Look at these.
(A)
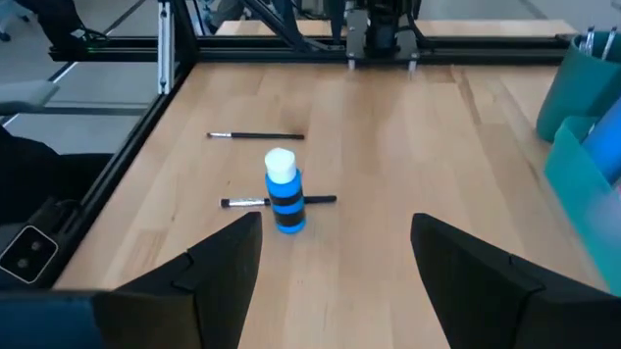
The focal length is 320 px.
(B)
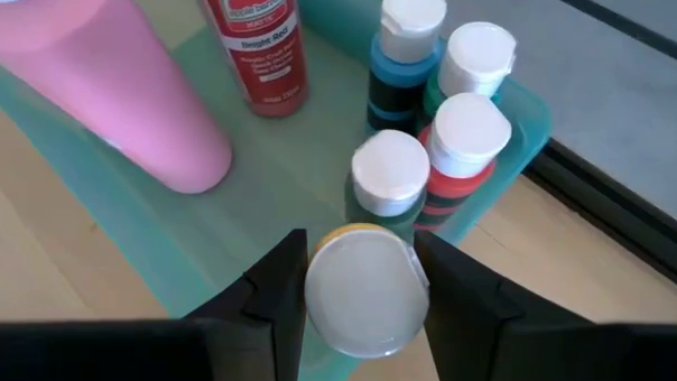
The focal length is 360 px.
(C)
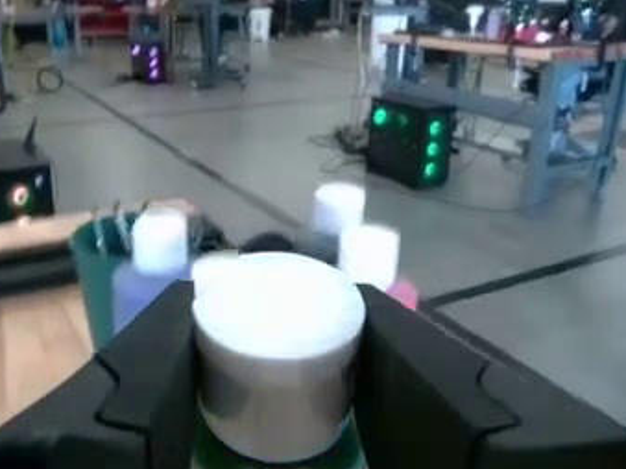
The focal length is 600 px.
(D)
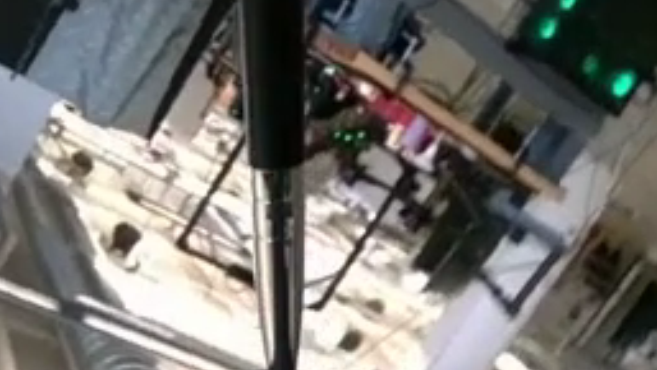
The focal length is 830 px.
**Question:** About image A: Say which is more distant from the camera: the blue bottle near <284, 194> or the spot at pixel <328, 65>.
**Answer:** the spot at pixel <328, 65>

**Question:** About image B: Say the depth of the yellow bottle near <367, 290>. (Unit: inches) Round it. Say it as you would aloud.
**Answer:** three inches

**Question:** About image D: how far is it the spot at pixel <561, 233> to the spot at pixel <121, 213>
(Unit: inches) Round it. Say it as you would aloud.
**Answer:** ninety-eight inches

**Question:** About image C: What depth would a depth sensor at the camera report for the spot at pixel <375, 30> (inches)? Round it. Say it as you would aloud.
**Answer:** one hundred sixty-eight inches

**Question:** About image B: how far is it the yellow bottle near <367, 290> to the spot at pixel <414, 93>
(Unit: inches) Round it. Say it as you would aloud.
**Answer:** five inches

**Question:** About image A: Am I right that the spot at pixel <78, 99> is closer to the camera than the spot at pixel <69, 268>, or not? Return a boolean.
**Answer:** false

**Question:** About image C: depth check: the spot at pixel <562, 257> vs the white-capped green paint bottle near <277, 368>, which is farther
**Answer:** the spot at pixel <562, 257>

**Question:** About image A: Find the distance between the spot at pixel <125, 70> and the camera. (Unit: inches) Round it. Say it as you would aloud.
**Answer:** eighty-nine inches

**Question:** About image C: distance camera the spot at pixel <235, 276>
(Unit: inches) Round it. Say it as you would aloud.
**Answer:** four inches

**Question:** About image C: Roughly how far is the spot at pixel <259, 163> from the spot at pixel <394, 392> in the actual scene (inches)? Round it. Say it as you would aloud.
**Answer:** one hundred fifty-one inches

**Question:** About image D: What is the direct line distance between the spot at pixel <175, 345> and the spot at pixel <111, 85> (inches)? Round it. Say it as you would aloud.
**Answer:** sixty-five inches

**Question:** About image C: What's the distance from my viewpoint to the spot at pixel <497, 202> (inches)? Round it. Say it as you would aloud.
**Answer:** one hundred thirty-four inches

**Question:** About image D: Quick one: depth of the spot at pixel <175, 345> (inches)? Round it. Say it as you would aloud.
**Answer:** one hundred sixty-six inches

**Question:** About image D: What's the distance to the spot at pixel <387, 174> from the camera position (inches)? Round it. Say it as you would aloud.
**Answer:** one hundred fifty-six inches

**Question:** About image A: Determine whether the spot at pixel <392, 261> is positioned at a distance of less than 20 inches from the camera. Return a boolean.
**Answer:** true

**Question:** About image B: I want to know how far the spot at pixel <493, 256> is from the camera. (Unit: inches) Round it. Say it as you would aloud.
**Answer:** eight inches

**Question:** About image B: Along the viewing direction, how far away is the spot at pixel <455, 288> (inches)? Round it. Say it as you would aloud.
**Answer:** three inches

